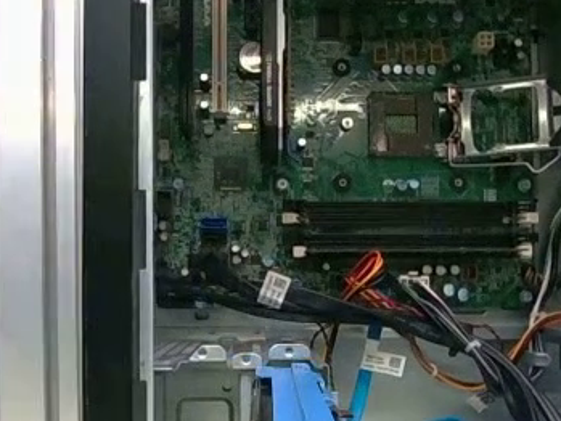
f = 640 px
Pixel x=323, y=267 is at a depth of 40.0 cm.
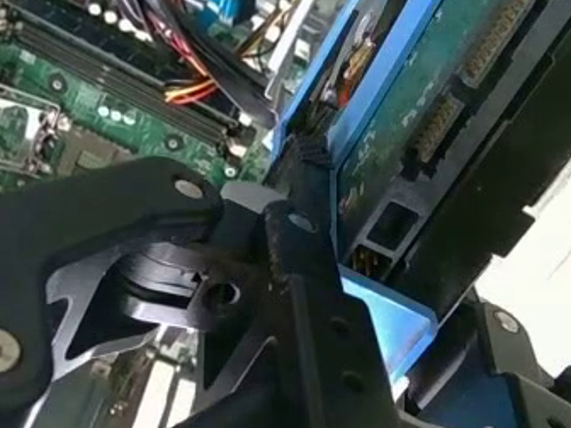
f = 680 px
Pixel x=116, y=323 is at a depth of 10.7 cm.
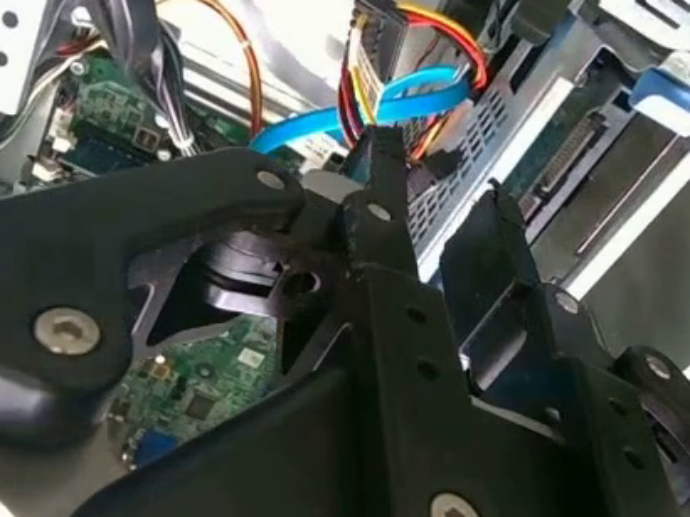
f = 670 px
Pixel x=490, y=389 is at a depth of 12.2 cm.
